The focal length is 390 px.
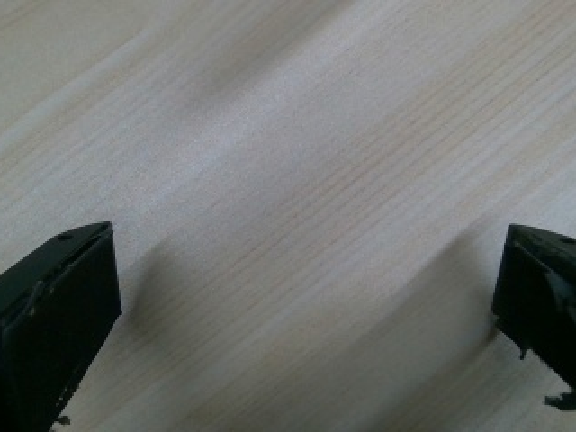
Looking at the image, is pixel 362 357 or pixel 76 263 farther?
pixel 362 357

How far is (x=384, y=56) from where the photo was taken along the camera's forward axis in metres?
0.116

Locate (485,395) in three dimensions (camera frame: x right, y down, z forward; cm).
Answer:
(5.1, 4.6, 10.2)

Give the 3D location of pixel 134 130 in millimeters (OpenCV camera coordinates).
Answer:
(-46, -25, 113)

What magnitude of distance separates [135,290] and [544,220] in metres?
0.113

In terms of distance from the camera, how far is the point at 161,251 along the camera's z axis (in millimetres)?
108

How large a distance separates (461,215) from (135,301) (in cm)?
9.3

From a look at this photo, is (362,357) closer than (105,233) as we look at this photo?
No

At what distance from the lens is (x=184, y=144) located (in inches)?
4.43

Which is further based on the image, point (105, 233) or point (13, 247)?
point (13, 247)

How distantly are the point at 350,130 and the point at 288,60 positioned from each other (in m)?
0.028

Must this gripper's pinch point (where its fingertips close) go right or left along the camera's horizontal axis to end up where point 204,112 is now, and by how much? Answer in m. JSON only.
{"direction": "left", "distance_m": 0.029}

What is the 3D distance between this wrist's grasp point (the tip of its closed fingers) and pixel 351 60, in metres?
0.055

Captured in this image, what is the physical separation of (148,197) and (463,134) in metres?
0.091

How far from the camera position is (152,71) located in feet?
0.381

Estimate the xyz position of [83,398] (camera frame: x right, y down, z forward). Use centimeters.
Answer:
(-5.5, 4.9, 10.2)

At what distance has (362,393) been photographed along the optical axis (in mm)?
102

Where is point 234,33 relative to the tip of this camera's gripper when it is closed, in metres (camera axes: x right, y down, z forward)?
(-0.020, -0.063, 0.004)

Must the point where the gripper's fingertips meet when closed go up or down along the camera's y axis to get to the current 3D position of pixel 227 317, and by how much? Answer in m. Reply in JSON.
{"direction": "down", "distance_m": 0.020}

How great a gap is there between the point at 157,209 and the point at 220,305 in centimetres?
3.2

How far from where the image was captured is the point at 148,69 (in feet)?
0.381

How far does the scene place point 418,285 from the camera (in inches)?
4.19

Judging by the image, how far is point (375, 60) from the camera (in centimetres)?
11.6

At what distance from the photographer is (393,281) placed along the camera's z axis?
4.20 inches

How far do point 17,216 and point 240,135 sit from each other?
69mm
